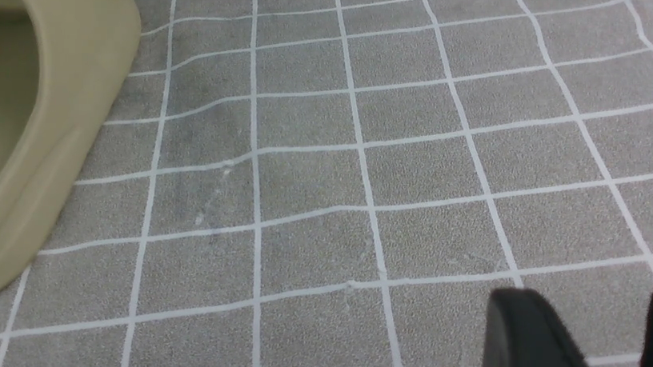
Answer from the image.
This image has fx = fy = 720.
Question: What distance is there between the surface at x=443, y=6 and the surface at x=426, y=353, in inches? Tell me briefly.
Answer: Straight line: 8.4 inches.

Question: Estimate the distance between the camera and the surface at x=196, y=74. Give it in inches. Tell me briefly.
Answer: Roughly 15.4 inches from the viewpoint.

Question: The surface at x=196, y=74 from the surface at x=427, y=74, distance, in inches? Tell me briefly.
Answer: I get 4.9 inches.

